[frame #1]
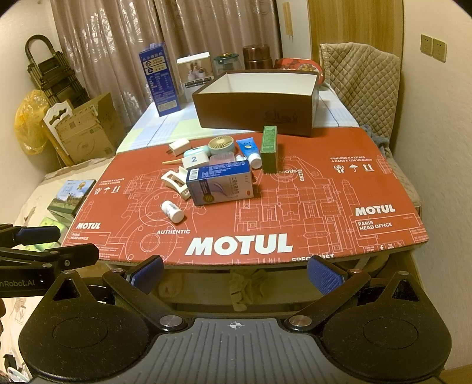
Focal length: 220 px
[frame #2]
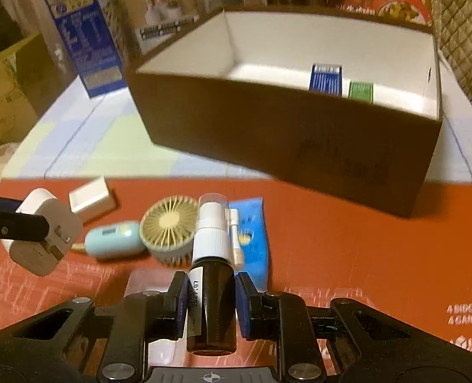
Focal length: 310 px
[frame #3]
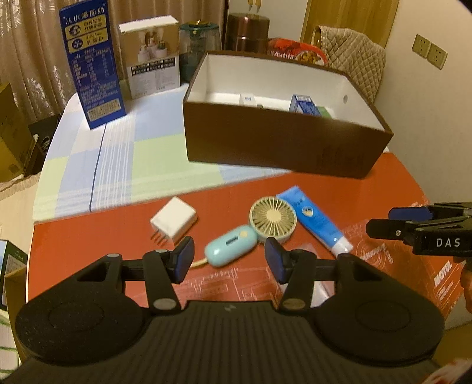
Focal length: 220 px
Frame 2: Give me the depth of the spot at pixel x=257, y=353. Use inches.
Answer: 8.9
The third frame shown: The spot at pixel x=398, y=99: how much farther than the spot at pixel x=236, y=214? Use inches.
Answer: 16.0
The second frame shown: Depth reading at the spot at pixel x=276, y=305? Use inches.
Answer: 3.8
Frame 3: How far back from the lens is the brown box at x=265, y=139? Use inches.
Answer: 12.5
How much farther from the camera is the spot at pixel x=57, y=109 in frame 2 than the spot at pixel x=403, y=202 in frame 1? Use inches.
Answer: 8.8
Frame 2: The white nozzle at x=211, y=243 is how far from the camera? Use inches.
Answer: 5.7
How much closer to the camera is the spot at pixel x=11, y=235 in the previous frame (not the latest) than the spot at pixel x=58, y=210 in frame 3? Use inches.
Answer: 5.0
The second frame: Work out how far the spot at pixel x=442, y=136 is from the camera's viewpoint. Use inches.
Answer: 13.9
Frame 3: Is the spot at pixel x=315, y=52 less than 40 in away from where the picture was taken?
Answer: Yes.
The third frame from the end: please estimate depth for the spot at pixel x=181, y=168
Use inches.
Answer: 18.4
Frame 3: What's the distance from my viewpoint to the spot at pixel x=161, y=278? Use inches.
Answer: 3.0
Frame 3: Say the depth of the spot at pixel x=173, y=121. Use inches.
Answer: 17.1
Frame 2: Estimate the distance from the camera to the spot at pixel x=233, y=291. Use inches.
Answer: 5.1
